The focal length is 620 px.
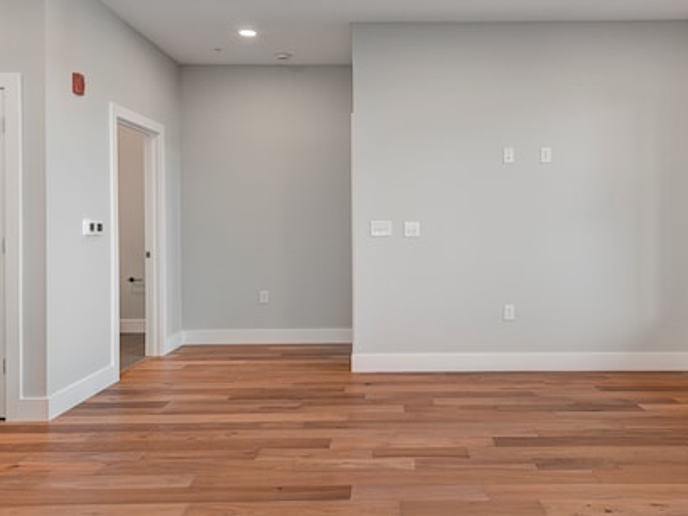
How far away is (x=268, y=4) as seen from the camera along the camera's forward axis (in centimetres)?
447

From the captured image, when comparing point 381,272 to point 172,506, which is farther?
point 381,272

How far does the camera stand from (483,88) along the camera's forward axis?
4796 millimetres

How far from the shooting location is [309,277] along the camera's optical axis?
6.31 m

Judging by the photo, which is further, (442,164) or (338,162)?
(338,162)

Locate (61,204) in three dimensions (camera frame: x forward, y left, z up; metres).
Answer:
(4.05, 1.75, 0.34)

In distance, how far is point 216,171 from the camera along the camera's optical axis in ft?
20.8

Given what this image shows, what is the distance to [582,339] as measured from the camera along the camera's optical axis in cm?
481

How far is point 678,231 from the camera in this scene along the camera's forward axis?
4683mm

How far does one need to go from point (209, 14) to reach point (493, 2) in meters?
2.11

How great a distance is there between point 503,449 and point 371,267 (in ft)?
6.85

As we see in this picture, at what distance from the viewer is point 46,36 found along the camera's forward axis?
152 inches

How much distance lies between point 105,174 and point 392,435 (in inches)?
112

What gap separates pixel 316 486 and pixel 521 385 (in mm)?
2163

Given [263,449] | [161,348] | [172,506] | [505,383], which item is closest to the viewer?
[172,506]

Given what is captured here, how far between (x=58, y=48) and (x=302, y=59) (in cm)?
252

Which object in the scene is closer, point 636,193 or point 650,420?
point 650,420

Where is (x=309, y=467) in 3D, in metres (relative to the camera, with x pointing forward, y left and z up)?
(3.00, 0.16, -1.00)

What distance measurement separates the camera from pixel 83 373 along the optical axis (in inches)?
173

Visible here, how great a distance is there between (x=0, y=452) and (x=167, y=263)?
278cm

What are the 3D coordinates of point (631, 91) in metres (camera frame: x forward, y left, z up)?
(4.68, -2.28, 1.32)

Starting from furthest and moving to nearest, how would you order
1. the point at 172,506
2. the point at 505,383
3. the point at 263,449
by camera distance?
1. the point at 505,383
2. the point at 263,449
3. the point at 172,506

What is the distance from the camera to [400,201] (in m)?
4.88
